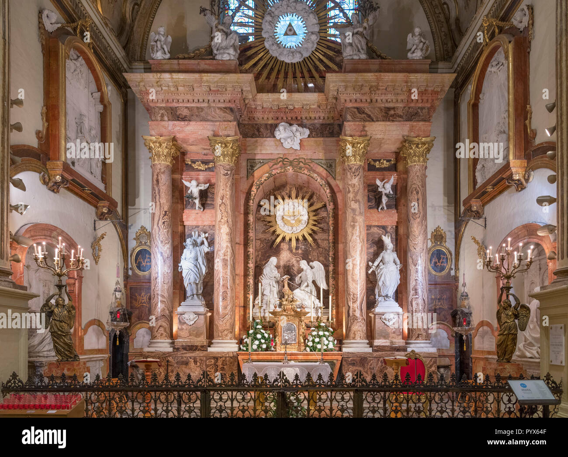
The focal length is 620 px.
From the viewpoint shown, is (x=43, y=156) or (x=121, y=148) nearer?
(x=43, y=156)

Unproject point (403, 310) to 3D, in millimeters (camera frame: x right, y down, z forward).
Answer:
(3356, 2294, 17406)

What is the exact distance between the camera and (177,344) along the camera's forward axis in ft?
54.7

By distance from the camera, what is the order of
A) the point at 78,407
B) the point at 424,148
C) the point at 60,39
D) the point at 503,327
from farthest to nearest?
the point at 424,148 → the point at 60,39 → the point at 503,327 → the point at 78,407

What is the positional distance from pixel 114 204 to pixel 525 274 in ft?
35.9

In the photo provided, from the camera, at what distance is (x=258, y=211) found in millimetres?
19219

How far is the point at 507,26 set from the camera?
567 inches

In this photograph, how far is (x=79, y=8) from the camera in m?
15.4

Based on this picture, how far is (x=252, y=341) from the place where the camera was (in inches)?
649

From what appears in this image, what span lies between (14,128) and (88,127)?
4.56 m

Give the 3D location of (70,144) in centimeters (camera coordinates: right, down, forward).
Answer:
(-508, -199, 1471)

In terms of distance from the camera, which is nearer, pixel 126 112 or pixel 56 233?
pixel 56 233

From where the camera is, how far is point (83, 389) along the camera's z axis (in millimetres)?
9391

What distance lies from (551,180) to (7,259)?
33.2 ft

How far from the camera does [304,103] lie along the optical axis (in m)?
18.1

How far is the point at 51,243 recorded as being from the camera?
46.3 ft

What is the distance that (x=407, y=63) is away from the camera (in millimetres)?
17453

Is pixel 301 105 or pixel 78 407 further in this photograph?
pixel 301 105

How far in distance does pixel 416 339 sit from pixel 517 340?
10.8 feet

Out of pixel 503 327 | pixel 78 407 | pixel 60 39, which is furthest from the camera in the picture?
pixel 60 39

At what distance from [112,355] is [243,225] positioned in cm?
522

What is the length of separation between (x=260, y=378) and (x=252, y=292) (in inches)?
264

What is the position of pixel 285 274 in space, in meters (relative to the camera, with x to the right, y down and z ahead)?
(0.06, 1.40, 18.73)
